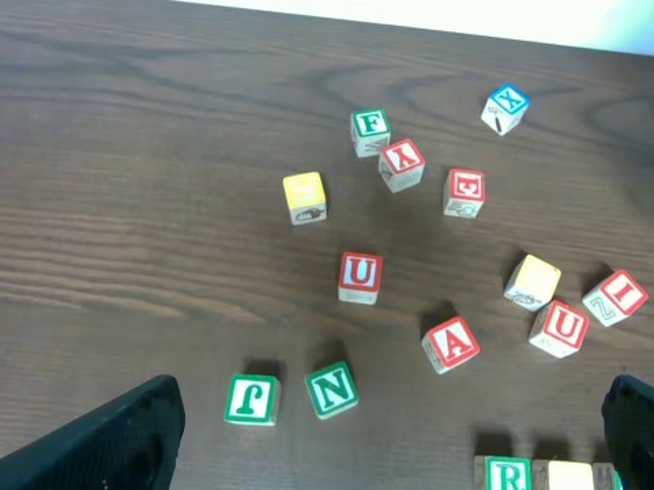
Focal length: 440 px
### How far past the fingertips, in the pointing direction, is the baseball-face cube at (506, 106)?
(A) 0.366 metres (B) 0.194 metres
A

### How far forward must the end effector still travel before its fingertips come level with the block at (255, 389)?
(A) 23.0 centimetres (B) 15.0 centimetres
B

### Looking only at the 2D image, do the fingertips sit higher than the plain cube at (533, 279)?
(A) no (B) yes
A

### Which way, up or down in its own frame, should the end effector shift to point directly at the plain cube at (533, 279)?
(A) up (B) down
B

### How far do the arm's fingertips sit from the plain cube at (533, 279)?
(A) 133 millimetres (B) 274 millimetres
B

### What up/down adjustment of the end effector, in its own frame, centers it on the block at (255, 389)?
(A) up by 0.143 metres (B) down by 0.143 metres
B

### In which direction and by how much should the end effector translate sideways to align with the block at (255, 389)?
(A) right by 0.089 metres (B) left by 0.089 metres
B

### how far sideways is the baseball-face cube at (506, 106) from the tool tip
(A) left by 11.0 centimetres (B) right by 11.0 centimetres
B

